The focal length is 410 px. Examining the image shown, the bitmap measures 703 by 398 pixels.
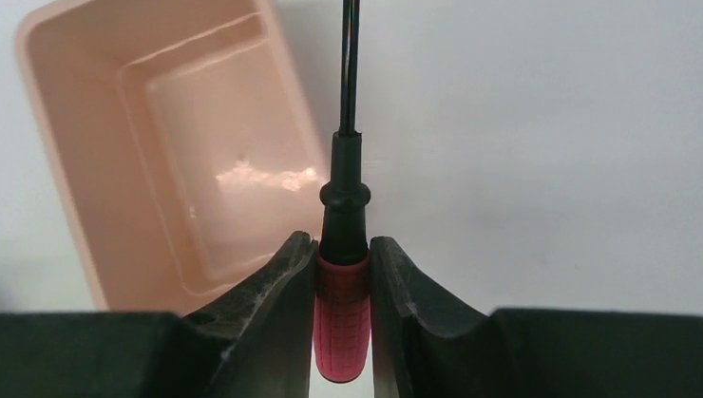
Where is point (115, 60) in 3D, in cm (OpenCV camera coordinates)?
(-23.7, -13.9, 40.4)

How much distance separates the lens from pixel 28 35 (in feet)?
1.064

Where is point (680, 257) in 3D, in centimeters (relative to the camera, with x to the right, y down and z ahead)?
(33.9, 6.1, 41.9)

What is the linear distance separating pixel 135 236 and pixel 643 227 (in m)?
0.509

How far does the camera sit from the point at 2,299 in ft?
1.630

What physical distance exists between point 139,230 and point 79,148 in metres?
0.091

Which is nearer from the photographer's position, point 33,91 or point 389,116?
point 33,91

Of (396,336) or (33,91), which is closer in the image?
(396,336)

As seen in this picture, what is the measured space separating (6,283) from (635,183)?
72.9cm

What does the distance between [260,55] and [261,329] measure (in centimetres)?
42.7

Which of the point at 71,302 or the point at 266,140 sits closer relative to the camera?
the point at 266,140

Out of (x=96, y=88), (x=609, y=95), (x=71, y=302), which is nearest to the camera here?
(x=96, y=88)

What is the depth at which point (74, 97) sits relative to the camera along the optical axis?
0.363m

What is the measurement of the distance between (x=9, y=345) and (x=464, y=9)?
0.476 meters

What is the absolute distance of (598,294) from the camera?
0.429 metres

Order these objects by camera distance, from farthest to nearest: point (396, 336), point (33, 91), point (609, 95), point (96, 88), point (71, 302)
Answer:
point (71, 302), point (609, 95), point (96, 88), point (33, 91), point (396, 336)

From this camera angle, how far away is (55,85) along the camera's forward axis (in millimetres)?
345

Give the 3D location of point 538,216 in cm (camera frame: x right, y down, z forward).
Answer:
(19.7, 1.8, 43.2)

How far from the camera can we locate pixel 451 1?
43.1cm

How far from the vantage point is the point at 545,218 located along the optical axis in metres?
0.431

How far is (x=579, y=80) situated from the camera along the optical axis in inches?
16.63

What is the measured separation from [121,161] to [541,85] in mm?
436

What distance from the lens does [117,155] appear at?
0.397 m
